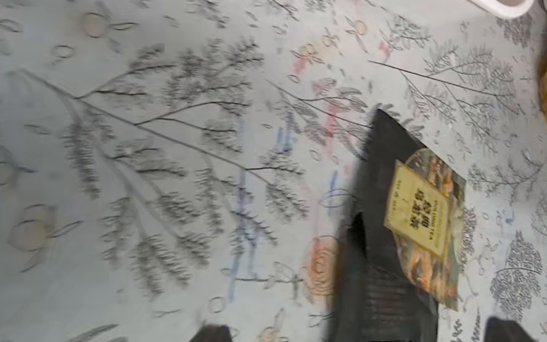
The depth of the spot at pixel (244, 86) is 19.4cm.
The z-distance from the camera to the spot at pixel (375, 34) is 23.7cm.
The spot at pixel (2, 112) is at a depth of 15.1cm.
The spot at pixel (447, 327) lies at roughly 25.8cm from the camera.
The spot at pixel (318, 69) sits 21.6cm from the camera.
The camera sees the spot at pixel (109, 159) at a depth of 16.7cm.
